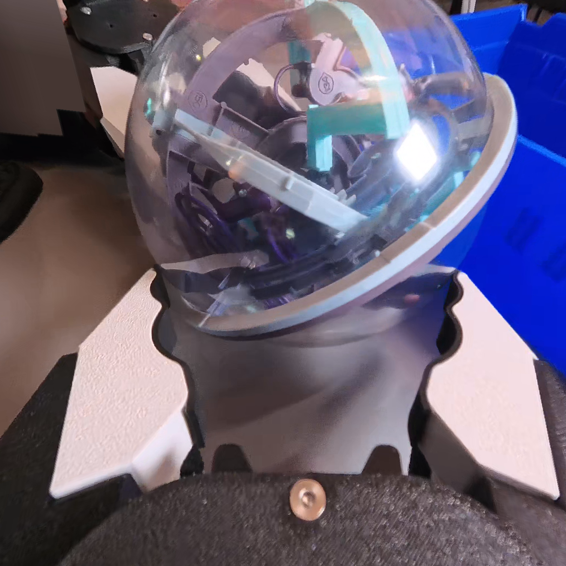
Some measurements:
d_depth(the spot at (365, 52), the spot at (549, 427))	2.4 centimeters.
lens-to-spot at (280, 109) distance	8.8 centimeters.
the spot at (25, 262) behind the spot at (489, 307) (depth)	15.3 centimeters.
